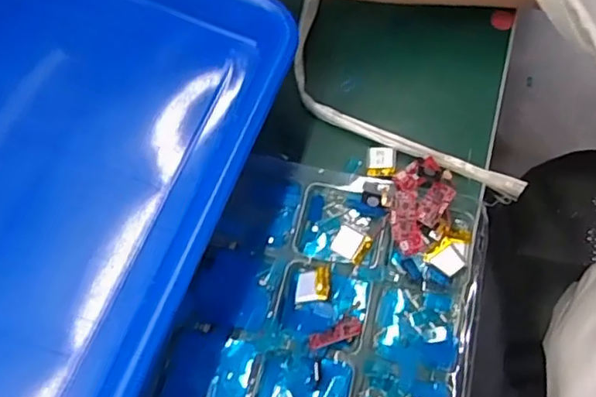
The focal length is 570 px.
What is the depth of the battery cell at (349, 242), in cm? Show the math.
Endpoints: (334, 236), (366, 253)
Real size: about 2.2 cm
Size in pixels = sqrt((366 - 334)^2 + (253 - 236)^2) = 36 px
Depth = focal length * real size / size in pixels = 570 * 2.2 / 36 = 34.8 cm
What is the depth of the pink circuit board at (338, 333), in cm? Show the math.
Endpoints: (310, 349), (361, 322)
Real size: about 3.3 cm
Size in pixels = sqrt((361 - 310)^2 + (349 - 322)^2) = 58 px
Depth = focal length * real size / size in pixels = 570 * 3.3 / 58 = 32.4 cm
